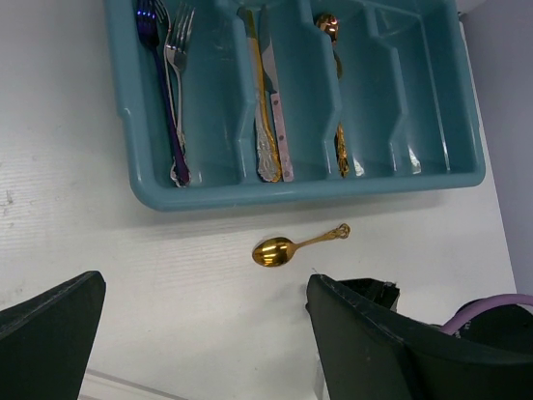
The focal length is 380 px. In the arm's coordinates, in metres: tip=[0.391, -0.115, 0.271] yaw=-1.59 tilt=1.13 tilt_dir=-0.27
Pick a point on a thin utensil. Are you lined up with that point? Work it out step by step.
Thin utensil: pixel (274, 251)
Spot straight below the gripper: (94, 295)
Offset right in the image ≈ 0.206 m
Offset up in the image ≈ 0.056 m
Image right, in the arm's axes = (cos(yaw), sin(yaw)) = (cos(-1.59), sin(-1.59)) = (-0.019, -1.000)
Image up, in the arm's axes = (-sin(yaw), cos(yaw)) = (1.000, -0.019)
Move = offset right × image right + offset up × image up = 0.206 × (-0.019, -1.000) + 0.056 × (1.000, -0.019) = (0.052, -0.207) m
New position = tip + move = (0.391, -0.115) + (0.052, -0.207) = (0.443, -0.322) m
Length of the move = √(0.052² + (-0.207)²) = 0.213 m
Lined up (within 0.02 m)? 0.213 ≥ 0.02, so no
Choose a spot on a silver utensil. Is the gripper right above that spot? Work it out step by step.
Silver utensil: pixel (176, 48)
Spot straight below the gripper: (94, 295)
Offset right in the image ≈ 0.063 m
Offset up in the image ≈ 0.269 m
Image right, in the arm's axes = (cos(yaw), sin(yaw)) = (cos(-1.59), sin(-1.59)) = (-0.019, -1.000)
Image up, in the arm's axes = (-sin(yaw), cos(yaw)) = (1.000, -0.019)
Move = offset right × image right + offset up × image up = 0.063 × (-0.019, -1.000) + 0.269 × (1.000, -0.019) = (0.268, -0.068) m
New position = tip + move = (0.391, -0.115) + (0.268, -0.068) = (0.659, -0.183) m
Length of the move = √(0.268² + (-0.068)²) = 0.276 m
Lined up (within 0.02 m)? 0.276 ≥ 0.02, so no
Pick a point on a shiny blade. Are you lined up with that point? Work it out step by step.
Shiny blade: pixel (266, 43)
Spot straight below the gripper: (94, 295)
Offset right in the image ≈ 0.186 m
Offset up in the image ≈ 0.322 m
Image right, in the arm's axes = (cos(yaw), sin(yaw)) = (cos(-1.59), sin(-1.59)) = (-0.019, -1.000)
Image up, in the arm's axes = (-sin(yaw), cos(yaw)) = (1.000, -0.019)
Move = offset right × image right + offset up × image up = 0.186 × (-0.019, -1.000) + 0.322 × (1.000, -0.019) = (0.318, -0.192) m
New position = tip + move = (0.391, -0.115) + (0.318, -0.192) = (0.709, -0.307) m
Length of the move = √(0.318² + (-0.192)²) = 0.371 m
Lined up (within 0.02 m)? 0.371 ≥ 0.02, so no
